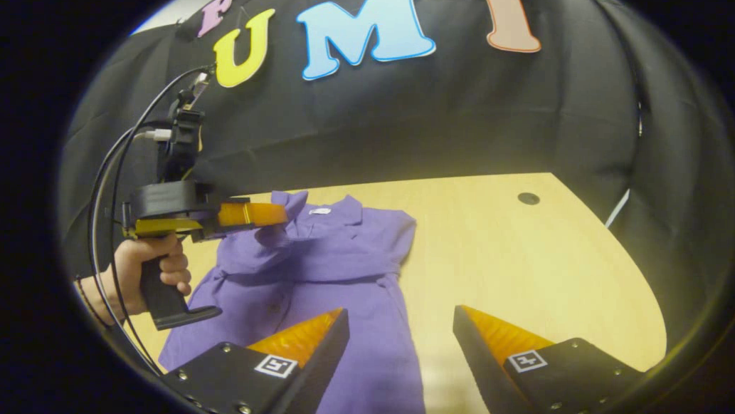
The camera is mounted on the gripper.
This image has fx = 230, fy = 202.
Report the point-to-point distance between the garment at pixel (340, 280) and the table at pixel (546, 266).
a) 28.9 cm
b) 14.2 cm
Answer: a
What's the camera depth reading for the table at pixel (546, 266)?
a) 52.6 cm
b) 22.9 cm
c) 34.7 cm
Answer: b
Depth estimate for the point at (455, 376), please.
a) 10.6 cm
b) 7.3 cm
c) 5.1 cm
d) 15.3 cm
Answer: d
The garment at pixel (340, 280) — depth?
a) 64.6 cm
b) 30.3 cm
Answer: b
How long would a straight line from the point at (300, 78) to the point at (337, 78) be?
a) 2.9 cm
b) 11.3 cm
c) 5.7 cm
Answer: b
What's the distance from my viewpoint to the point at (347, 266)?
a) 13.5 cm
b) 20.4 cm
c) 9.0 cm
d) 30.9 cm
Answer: d
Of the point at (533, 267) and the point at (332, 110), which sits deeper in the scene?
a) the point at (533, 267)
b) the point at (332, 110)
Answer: b
